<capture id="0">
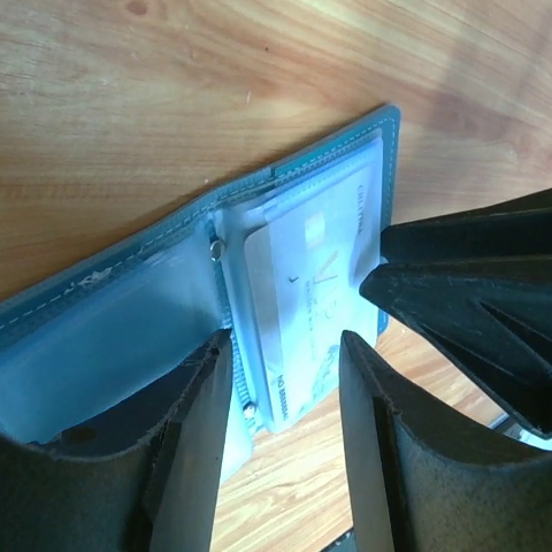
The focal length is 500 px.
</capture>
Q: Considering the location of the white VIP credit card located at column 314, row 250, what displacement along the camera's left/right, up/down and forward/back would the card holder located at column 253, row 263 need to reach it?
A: 0.018 meters to the right / 0.005 meters up / 0.017 meters forward
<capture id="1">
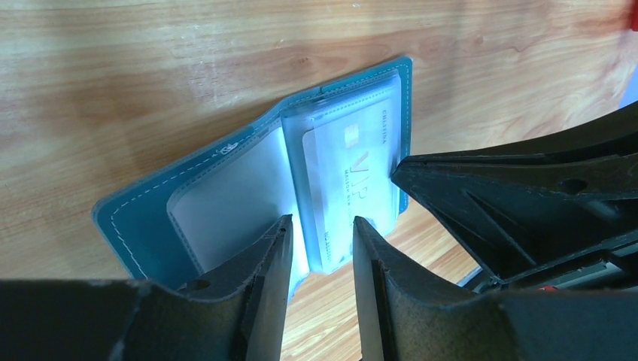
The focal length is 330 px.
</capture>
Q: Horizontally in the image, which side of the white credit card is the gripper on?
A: left
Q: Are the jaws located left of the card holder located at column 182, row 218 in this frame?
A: no
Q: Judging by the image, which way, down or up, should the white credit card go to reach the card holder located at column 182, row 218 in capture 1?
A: down
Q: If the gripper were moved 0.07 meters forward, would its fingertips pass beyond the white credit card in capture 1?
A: yes
